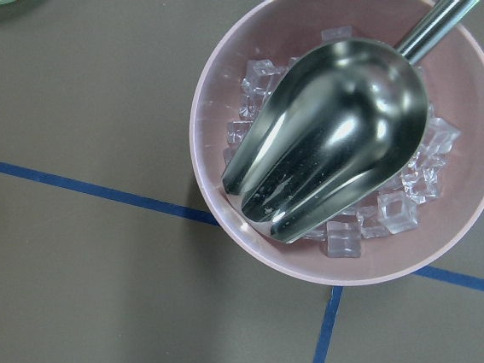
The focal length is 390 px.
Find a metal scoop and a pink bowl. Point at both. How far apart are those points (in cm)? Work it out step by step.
Metal scoop: pixel (339, 127), depth ~ 26.1 cm
Pink bowl: pixel (277, 30), depth ~ 29.6 cm
Offset in the image plane ~ 8.7 cm
Depth offset = 29.6 - 26.1 = 3.5 cm
Straight-line distance = sqrt(offset in the image plane**2 + depth offset**2) = sqrt(8.7**2 + 3.5**2) = 9.4 cm
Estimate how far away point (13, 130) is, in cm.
37.3
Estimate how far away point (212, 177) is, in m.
0.286
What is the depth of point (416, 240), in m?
0.277
